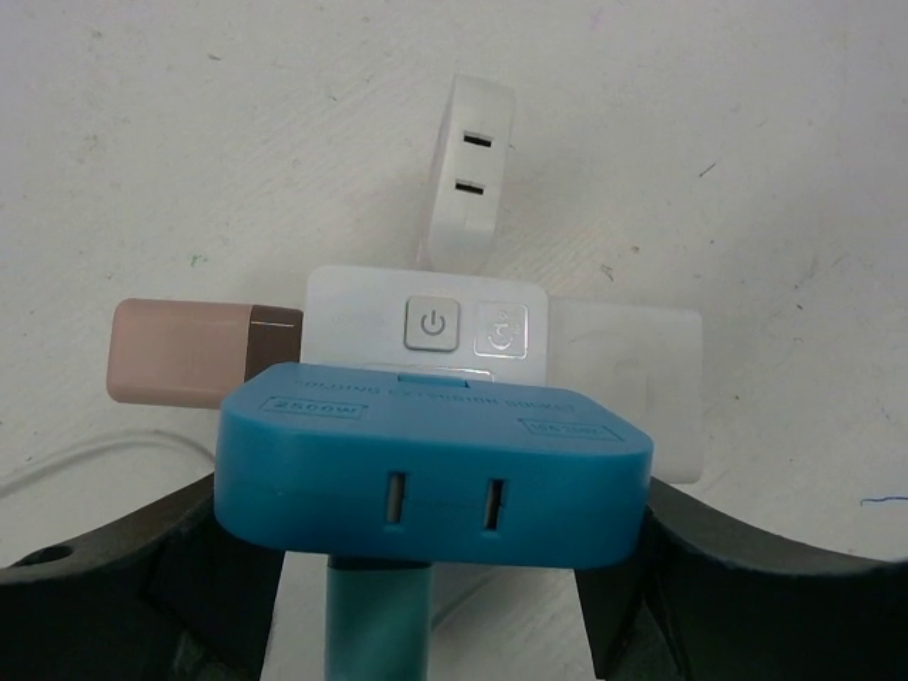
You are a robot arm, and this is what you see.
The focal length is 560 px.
### Tell me if the tool tip is pointed at the white plug at (x=474, y=135) with no more than 2 centimetres of miss. True or false?
False

### Distance from the jaw tips to the white plug at (x=474, y=135) along the approach axis? I need it in centimetres.
About 5.5 centimetres

